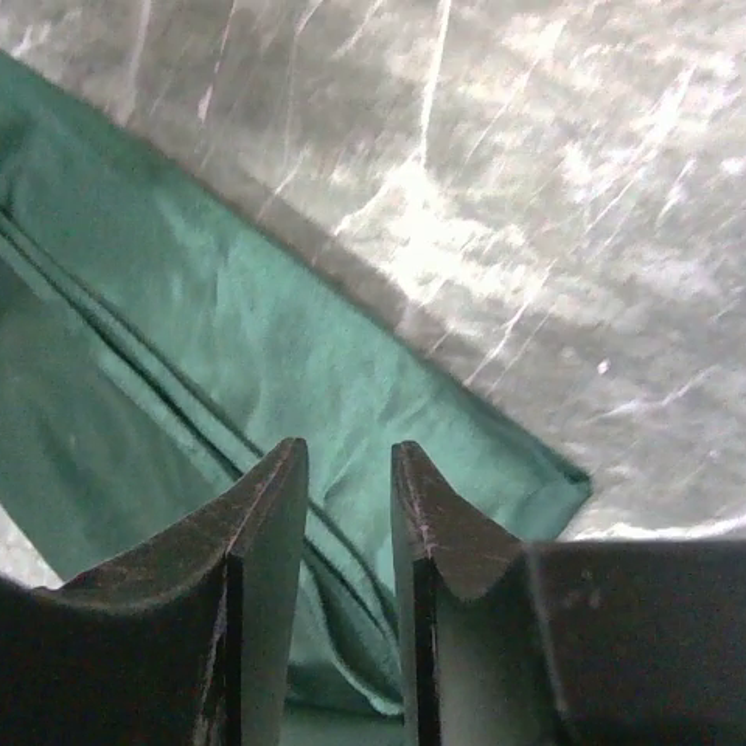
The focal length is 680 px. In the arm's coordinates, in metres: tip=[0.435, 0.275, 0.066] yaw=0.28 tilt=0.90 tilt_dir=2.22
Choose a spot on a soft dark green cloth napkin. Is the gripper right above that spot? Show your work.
Soft dark green cloth napkin: at (145, 345)
Where the gripper would land: (430, 426)
Gap right in the picture: about -0.103 m
Gap up in the picture: about 0.023 m
Picture right, in the arm's axes = (cos(yaw), sin(yaw)) = (cos(0.28), sin(0.28)) = (0.961, 0.276)
Picture up, in the arm's axes = (-sin(yaw), cos(yaw)) = (-0.276, 0.961)
Move = gap right * picture right + gap up * picture up = -0.103 * (0.961, 0.276) + 0.023 * (-0.276, 0.961) = (-0.105, -0.006) m
Target = tip + move = (0.435, 0.275) + (-0.105, -0.006) = (0.330, 0.269) m
Length of the move = sqrt((-0.105)^2 + (-0.006)^2) = 0.105 m
Lined up (within 0.02 m)? 0.105 >= 0.02, so no
